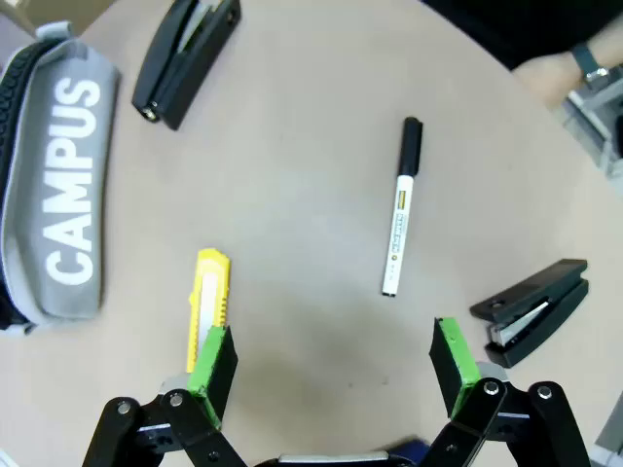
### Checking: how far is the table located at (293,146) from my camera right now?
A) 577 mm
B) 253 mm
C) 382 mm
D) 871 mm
B) 253 mm

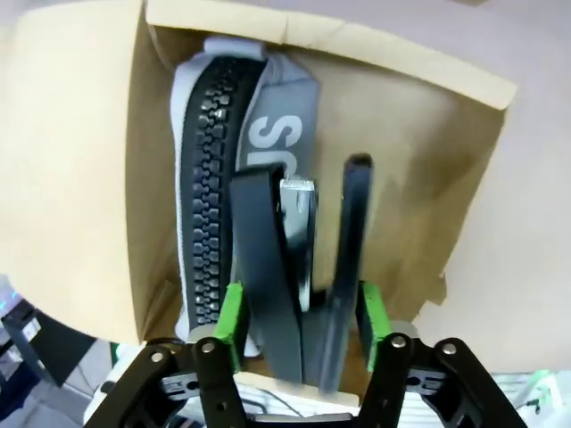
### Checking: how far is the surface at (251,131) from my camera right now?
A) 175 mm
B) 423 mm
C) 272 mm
A) 175 mm

